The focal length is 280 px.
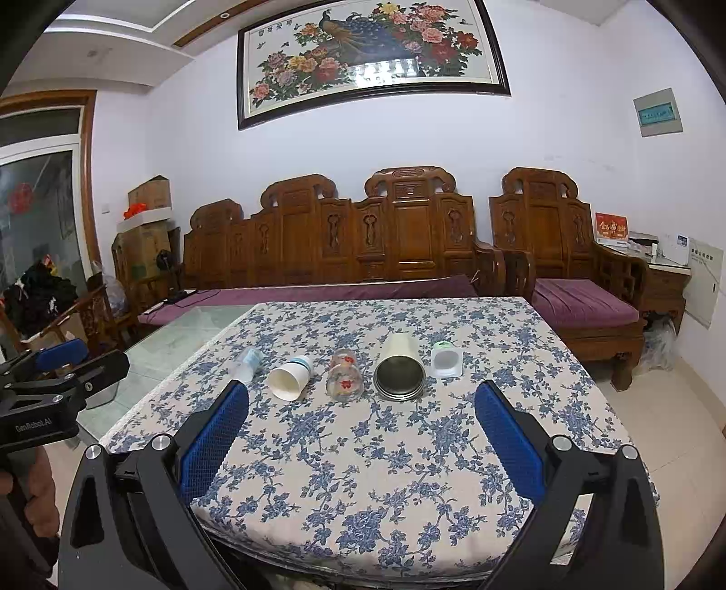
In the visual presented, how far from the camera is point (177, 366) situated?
0.64 metres

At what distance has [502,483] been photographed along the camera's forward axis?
27.8 centimetres

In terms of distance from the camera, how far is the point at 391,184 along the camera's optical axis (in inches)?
59.37

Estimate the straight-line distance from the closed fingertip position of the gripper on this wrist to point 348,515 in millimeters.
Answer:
261

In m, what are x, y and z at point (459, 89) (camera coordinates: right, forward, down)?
(0.586, 1.216, -1.289)

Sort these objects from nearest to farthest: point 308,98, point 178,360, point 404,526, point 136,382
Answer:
point 404,526, point 136,382, point 178,360, point 308,98

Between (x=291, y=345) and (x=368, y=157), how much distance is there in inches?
50.78

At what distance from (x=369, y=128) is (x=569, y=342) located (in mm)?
1553

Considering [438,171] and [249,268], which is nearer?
[438,171]

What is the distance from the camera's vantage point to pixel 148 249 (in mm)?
1648

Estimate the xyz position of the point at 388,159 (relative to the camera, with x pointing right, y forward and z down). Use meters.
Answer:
(0.160, 1.484, -0.868)

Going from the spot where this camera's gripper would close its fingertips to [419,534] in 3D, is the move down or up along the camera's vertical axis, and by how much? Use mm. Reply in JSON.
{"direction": "down", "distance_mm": 224}

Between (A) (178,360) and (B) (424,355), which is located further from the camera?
(A) (178,360)

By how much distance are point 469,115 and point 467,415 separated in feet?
5.37

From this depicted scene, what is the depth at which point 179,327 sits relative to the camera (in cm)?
92.4

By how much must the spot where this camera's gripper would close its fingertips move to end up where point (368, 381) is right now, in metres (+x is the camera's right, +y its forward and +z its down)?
(0.012, 0.412, 0.112)

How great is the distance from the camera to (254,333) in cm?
80.3

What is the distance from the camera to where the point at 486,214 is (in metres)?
1.46

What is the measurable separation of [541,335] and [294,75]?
2.01 meters

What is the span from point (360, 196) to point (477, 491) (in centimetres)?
160.4

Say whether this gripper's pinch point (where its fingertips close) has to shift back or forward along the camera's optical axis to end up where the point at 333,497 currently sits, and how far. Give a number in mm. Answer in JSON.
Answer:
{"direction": "forward", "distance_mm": 169}

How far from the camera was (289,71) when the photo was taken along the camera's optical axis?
4.435 ft

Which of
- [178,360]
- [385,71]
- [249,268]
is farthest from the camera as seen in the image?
[249,268]

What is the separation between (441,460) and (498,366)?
0.27m

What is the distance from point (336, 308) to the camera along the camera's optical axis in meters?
0.93

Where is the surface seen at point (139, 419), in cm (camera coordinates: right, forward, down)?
(-48.0, 42.3, 24.4)
